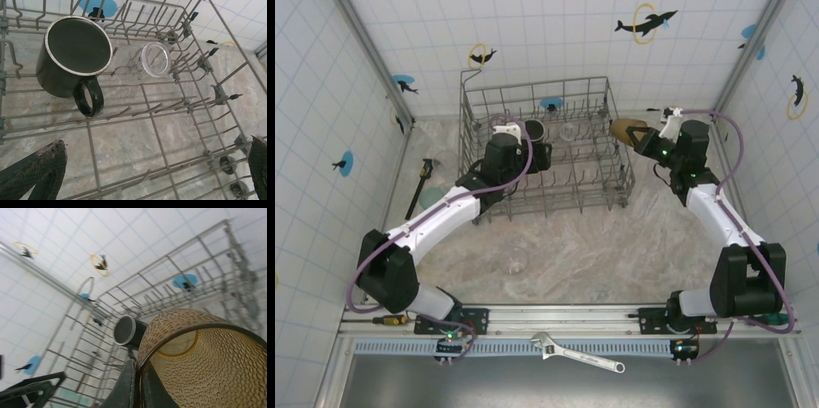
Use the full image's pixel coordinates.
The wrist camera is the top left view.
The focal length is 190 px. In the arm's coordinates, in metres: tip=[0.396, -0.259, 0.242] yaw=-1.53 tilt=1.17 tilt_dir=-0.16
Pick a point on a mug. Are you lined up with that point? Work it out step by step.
Mug: at (73, 58)
Spot straight below the gripper: (86, 198)
Offset right in the image: about -0.061 m
Offset up in the image: about 0.125 m
Image right, in the arm's axes = (cos(yaw), sin(yaw)) = (cos(-1.53), sin(-1.53)) = (0.041, -0.999)
Image up, in the arm's axes = (-sin(yaw), cos(yaw)) = (0.999, 0.041)
Move = offset right * image right + offset up * image up = -0.061 * (0.041, -0.999) + 0.125 * (0.999, 0.041) = (0.122, 0.066) m
Target = tip + move = (0.396, -0.259) + (0.122, 0.066) = (0.518, -0.193) m
Distance to move = sqrt(0.122^2 + 0.066^2) = 0.139 m
Lined up (within 0.02 m)? 0.139 >= 0.02, so no
